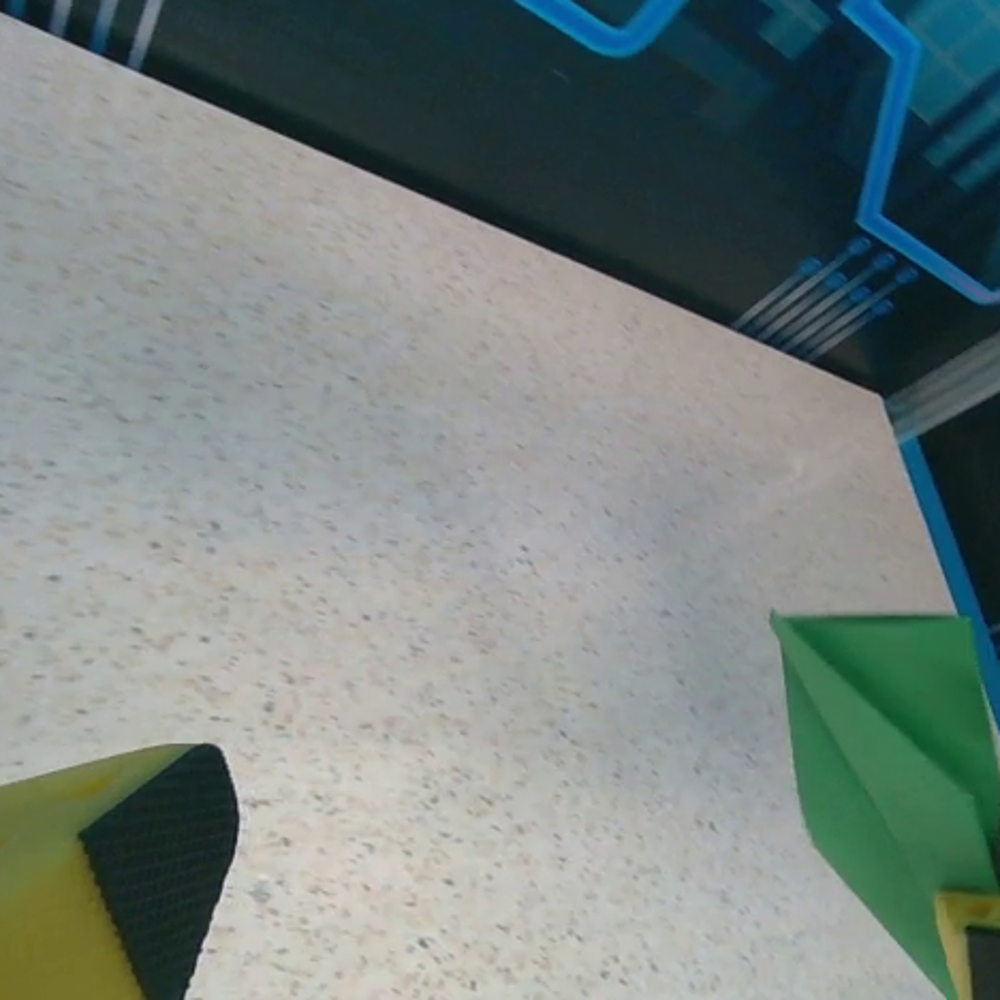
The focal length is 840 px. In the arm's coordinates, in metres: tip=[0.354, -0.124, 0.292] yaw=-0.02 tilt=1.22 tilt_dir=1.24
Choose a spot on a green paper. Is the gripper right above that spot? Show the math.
Green paper: at (896, 766)
Where the gripper would land: (65, 982)
Offset right in the picture ~ 0.220 m
Offset up in the picture ~ 0.073 m
Picture right, in the arm's axes = (cos(yaw), sin(yaw)) = (cos(-0.02), sin(-0.02)) = (1.000, -0.020)
Picture up, in the arm's axes = (-sin(yaw), cos(yaw)) = (0.020, 1.000)
Move = offset right * picture right + offset up * picture up = 0.220 * (1.000, -0.020) + 0.073 * (0.020, 1.000) = (0.221, 0.069) m
Target = tip + move = (0.354, -0.124) + (0.221, 0.069) = (0.575, -0.055) m
Length of the move = sqrt(0.221**2 + 0.069**2) = 0.232 m
Lined up (within 0.02 m)? 0.232 >= 0.02, so no
